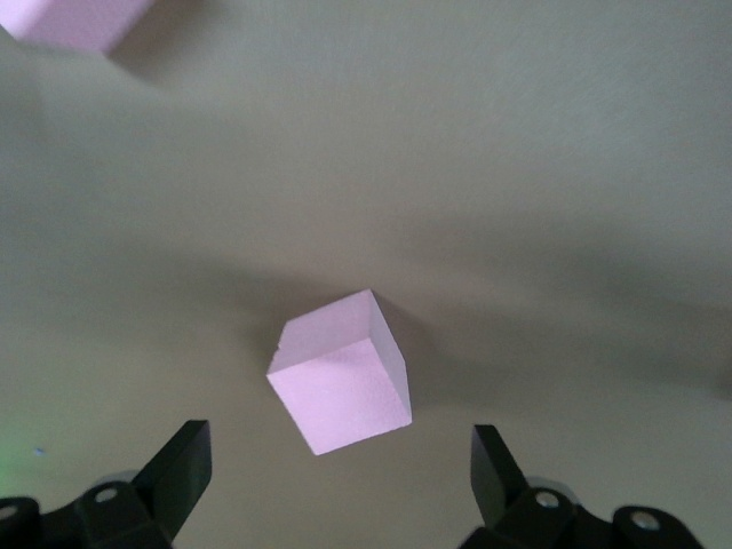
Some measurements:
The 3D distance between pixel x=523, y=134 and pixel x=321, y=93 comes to 11.3 centimetres.
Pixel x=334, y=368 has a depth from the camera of 23.1 centimetres.
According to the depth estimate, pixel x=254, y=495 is 34.5 centimetres from the camera.
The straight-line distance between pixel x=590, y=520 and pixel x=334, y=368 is 14.5 centimetres.
